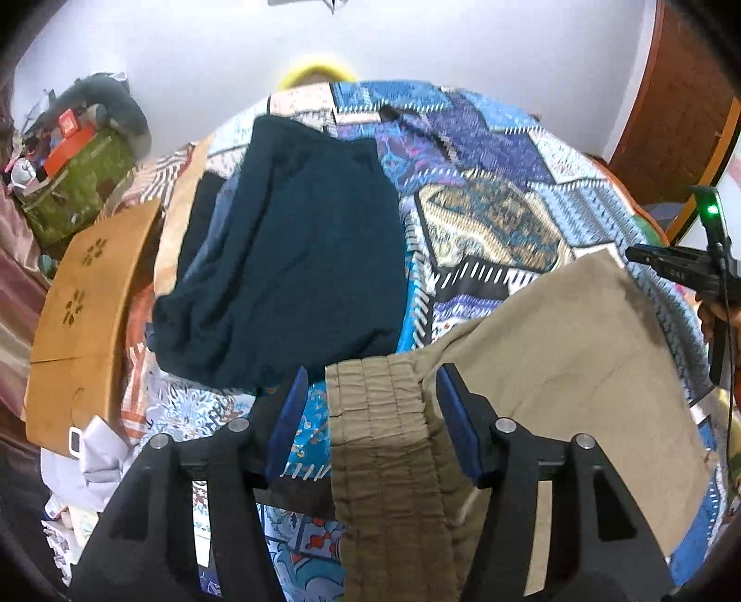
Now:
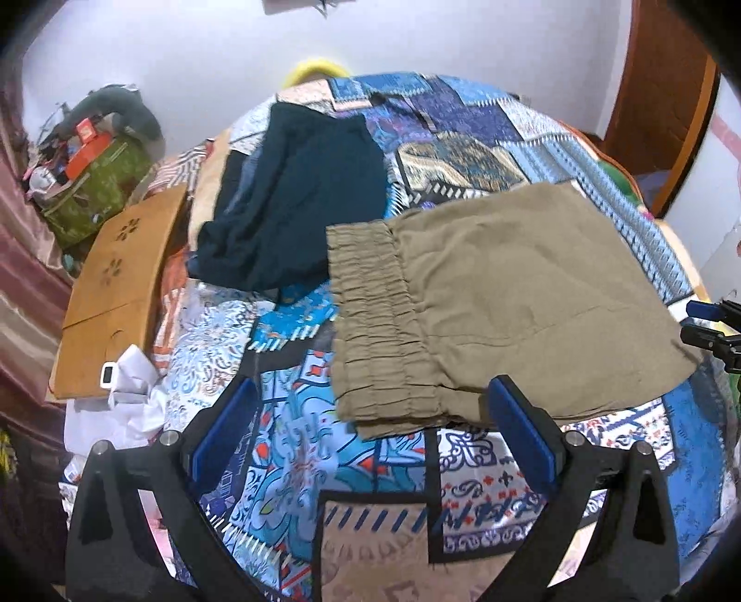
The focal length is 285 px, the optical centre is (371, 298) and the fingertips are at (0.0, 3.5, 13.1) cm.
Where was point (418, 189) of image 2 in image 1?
[448, 266]
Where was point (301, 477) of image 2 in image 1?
out of view
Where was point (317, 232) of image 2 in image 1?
[310, 318]
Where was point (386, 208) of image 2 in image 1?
[407, 300]
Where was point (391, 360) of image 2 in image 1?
out of view
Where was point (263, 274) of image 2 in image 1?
[237, 371]
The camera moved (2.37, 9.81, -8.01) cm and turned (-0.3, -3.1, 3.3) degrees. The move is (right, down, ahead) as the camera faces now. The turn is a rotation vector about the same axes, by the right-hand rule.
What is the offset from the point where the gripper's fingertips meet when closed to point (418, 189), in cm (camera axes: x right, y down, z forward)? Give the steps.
In image 1: (448, 266)
Lens distortion: too large to triangulate
Depth by eye ≈ 32.5 cm
Right of the camera ≈ 5.8 cm
Down from the camera ≈ -13.2 cm
Offset = (right, down, depth) − fingertips = (5.8, -13.2, 32.5) − (0.0, 3.5, 13.1) = (5.8, -16.7, 19.4) cm
Would closing now pinch that exact spot? no
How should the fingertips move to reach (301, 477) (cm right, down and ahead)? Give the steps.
In image 1: out of view, so can't triangulate
Depth by eye ≈ 15.6 cm
Right of the camera ≈ -4.6 cm
Down from the camera ≈ 11.8 cm
Offset = (right, down, depth) − fingertips = (-4.6, 11.8, 15.6) − (0.0, 3.5, 13.1) = (-4.6, 8.3, 2.5) cm
Would closing now pinch that exact spot? no
